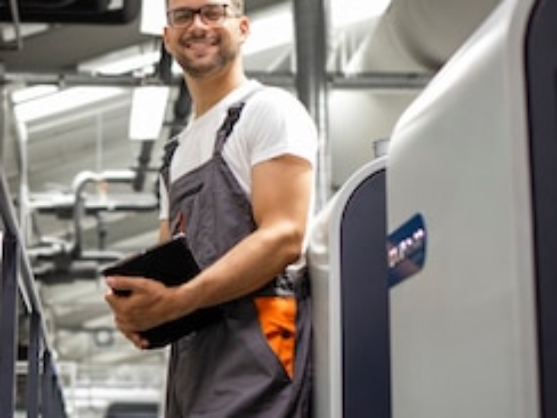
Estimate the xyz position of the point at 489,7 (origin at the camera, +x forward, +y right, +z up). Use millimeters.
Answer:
(6465, 1024, 982)

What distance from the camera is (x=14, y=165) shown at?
1059 cm

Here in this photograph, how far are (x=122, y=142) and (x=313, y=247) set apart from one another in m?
9.47

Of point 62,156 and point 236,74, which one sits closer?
point 236,74

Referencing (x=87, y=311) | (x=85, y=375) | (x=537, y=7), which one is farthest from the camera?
(x=85, y=375)

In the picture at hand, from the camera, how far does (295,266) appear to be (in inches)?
89.5

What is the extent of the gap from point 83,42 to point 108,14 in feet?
5.34

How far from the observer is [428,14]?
695 cm

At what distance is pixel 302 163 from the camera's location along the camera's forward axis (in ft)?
7.02

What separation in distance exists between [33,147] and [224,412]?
9100 millimetres

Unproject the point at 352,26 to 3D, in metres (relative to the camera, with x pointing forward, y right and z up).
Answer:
(9.83, 0.55, 1.37)

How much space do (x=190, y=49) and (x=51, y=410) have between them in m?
3.09

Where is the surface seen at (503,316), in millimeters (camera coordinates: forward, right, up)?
(1350, 226, -108)

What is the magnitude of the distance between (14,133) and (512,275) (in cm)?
859

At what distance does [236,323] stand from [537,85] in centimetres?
90

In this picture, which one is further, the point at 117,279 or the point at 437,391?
the point at 117,279

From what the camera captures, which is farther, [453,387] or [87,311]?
[87,311]

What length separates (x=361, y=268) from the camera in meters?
2.06

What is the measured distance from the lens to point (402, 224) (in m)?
1.74

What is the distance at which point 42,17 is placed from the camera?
23.8 ft

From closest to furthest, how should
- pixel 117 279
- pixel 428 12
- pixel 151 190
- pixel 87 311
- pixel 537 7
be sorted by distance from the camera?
1. pixel 537 7
2. pixel 117 279
3. pixel 428 12
4. pixel 151 190
5. pixel 87 311

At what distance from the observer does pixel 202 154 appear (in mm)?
2321

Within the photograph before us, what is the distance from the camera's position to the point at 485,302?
1.41 meters
